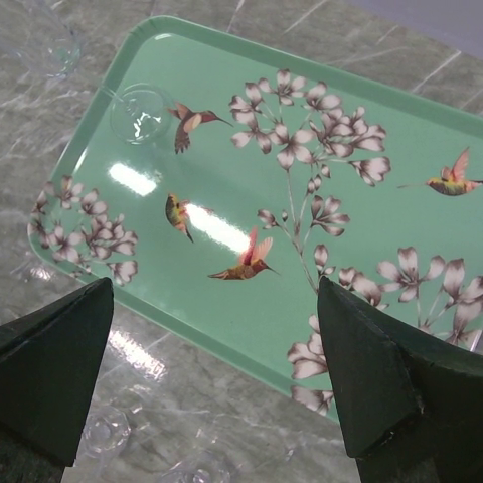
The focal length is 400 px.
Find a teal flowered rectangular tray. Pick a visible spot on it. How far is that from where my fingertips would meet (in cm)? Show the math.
Where the fingertips would meet: at (212, 288), depth ≈ 14.9 cm
Teal flowered rectangular tray: at (292, 190), depth ≈ 39.7 cm
Ahead = object depth − fingertip depth = 39.7 − 14.9 = 24.8 cm
Right of the fingertips ≈ 7.1 cm
Down from the fingertips ≈ -6.7 cm
Total distance = √(ahead² + right² + down²) = √(24.8² + 7.1² + (-6.7)²) = 26.7 cm
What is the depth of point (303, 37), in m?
0.43
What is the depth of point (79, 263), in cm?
42.7
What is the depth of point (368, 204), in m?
0.38
